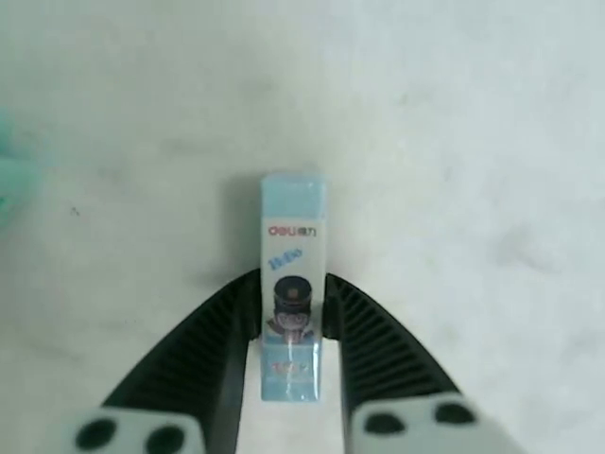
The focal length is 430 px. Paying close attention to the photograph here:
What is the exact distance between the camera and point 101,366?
154mm

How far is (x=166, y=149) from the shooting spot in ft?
0.458

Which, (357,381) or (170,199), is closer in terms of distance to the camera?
(357,381)

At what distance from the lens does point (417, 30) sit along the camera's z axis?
0.448 feet

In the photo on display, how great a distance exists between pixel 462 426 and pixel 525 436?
12.1 cm

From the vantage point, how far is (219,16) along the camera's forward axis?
0.132 meters

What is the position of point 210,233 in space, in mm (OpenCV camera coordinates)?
(-35, 2, 146)

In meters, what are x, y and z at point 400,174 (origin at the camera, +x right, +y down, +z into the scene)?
(0.030, -0.018, 0.147)

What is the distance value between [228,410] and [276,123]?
0.288ft

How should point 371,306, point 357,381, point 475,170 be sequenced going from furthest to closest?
point 475,170, point 371,306, point 357,381

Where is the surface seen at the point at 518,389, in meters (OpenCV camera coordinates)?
(0.080, 0.063, 0.165)

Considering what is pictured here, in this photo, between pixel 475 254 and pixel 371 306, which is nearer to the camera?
pixel 371 306

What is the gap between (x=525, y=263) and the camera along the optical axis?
0.157 m

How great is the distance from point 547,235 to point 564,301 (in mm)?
27

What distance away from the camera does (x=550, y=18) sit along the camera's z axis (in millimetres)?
139

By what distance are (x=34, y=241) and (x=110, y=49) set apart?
0.223ft

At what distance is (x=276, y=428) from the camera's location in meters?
0.162

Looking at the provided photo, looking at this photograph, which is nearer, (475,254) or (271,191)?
(271,191)

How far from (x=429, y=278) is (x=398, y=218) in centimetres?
2.5

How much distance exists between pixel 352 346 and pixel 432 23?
0.103 metres

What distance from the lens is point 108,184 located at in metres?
0.141

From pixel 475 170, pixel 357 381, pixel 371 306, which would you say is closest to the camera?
pixel 357 381

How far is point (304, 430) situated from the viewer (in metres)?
0.164
